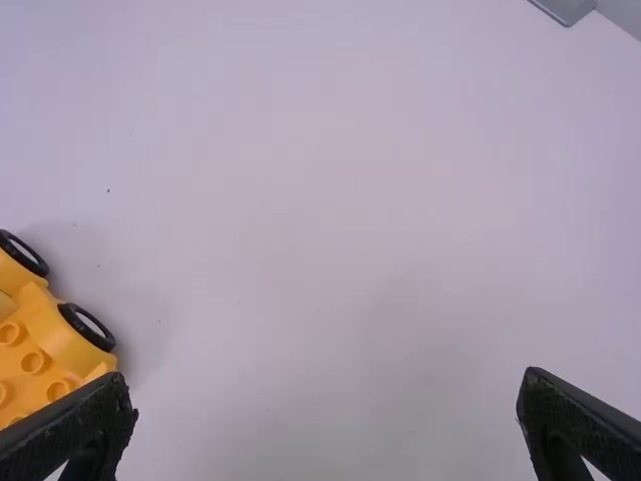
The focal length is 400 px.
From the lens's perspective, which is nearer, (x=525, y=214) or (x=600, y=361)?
(x=600, y=361)

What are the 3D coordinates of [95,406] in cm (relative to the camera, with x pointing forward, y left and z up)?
(8.1, 4.6, -3.4)

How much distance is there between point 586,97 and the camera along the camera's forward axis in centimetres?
24.6

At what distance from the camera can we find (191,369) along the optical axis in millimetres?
174

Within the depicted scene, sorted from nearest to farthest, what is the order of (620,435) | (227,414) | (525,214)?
(620,435), (227,414), (525,214)

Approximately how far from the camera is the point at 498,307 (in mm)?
192

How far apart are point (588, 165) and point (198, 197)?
0.218 m

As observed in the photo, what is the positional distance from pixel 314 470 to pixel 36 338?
4.73 inches

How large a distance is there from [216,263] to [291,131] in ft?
0.279

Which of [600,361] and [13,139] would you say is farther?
[13,139]

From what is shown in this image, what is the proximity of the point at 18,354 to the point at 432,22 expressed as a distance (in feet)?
0.946

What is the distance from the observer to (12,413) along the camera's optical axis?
145 mm

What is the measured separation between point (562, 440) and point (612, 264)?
16.4 cm

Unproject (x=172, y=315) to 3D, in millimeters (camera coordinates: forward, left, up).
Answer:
(183, 68, -34)

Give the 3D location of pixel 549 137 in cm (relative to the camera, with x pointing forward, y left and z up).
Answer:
(23.2, -13.4, 6.1)

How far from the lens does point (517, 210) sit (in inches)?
8.36

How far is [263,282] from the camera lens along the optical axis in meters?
0.191

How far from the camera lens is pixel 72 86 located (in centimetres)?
22.9

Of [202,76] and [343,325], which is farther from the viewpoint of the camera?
[202,76]

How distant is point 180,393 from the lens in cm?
17.0

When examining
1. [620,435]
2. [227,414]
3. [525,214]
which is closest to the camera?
[620,435]

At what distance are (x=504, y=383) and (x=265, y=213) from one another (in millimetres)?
139

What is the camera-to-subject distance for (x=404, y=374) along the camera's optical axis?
0.178 meters
